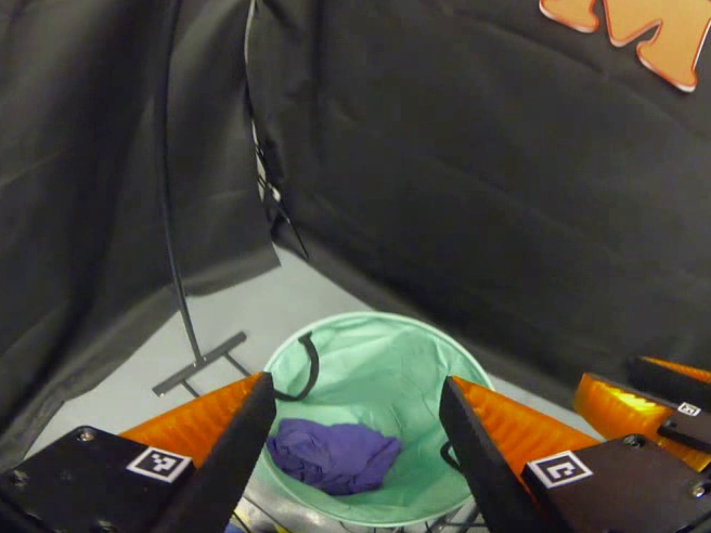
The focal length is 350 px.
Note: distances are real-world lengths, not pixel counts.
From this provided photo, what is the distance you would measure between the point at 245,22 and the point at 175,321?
93.1 centimetres

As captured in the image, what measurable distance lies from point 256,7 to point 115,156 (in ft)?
1.710

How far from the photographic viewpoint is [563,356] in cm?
92.3

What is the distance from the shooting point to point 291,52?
0.660 meters

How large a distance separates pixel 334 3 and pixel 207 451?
0.827 meters

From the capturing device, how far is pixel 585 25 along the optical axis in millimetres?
351

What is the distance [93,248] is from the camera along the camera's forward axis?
2.010 feet

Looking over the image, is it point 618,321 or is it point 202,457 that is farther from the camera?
point 618,321

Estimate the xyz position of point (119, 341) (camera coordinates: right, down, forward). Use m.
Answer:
(-0.635, 0.245, 0.762)

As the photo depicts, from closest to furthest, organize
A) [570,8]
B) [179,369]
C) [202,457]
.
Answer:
[202,457]
[570,8]
[179,369]

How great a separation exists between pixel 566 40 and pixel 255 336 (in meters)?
1.093

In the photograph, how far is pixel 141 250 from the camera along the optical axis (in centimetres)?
73.8

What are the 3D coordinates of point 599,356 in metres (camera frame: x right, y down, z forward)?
(0.740, 0.334, 0.837)

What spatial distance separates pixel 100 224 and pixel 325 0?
0.744m

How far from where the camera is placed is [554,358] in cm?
94.4

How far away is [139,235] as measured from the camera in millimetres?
713

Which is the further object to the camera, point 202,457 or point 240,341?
point 240,341

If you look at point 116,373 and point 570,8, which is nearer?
point 570,8

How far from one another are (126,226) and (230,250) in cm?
31.9

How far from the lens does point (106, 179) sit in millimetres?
565

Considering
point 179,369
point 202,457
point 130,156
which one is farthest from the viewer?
point 179,369

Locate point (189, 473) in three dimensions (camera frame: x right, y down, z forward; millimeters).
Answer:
(-49, 71, 76)

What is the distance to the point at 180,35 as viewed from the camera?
49.5 centimetres
